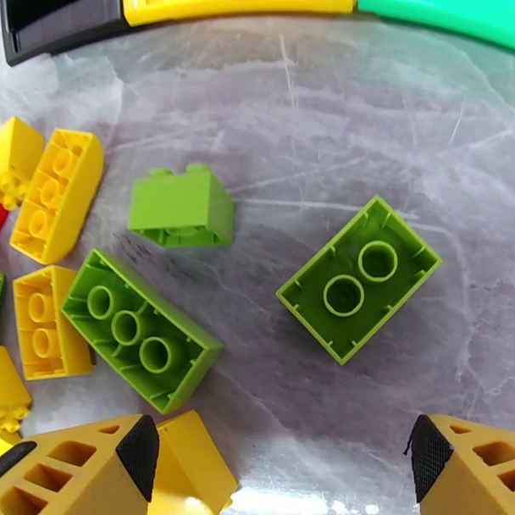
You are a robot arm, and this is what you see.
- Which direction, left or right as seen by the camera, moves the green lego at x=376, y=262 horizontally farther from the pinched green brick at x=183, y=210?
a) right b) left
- a
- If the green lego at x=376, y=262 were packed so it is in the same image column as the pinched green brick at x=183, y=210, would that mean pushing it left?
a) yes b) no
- a
